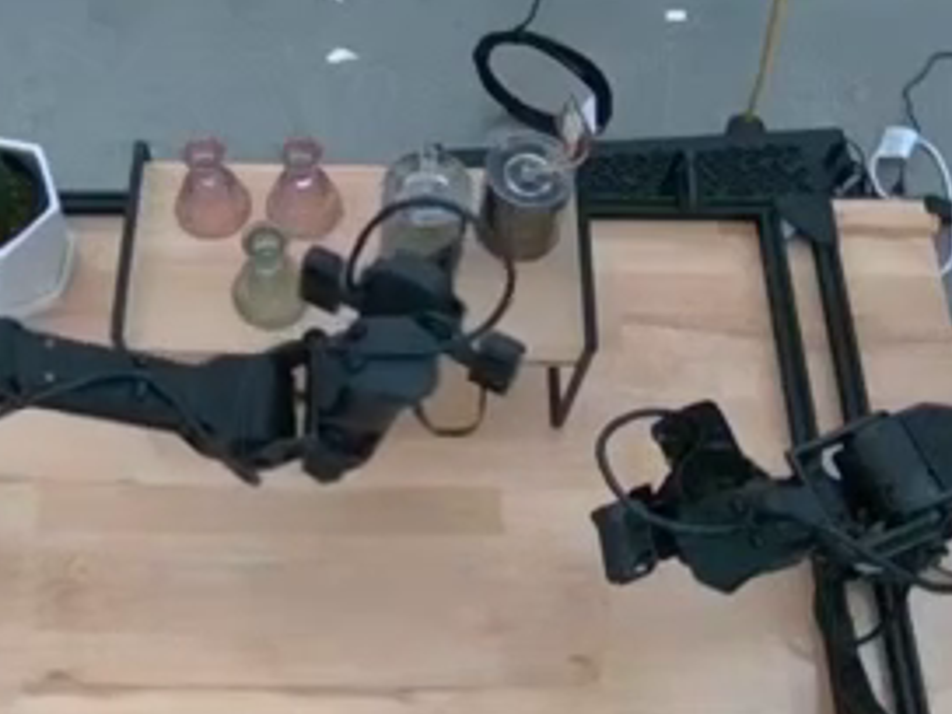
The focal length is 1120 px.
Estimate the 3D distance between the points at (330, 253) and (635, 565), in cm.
31.5
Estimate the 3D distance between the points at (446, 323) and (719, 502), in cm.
23.7
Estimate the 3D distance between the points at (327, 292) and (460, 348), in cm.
11.0
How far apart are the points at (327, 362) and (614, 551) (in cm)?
24.5
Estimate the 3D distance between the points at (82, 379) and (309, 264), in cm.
20.8
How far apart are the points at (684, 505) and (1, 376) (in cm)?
48.2
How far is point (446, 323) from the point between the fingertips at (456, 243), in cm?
9.4
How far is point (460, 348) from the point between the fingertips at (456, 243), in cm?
10.1
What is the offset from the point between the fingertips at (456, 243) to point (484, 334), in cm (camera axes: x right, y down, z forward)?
1.3, 7.5, -7.6
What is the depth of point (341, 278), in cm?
83.8
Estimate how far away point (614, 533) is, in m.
0.772
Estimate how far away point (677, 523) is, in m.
0.808
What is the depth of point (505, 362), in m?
0.817
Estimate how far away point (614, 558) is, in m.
0.775
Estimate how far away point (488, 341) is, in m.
0.818
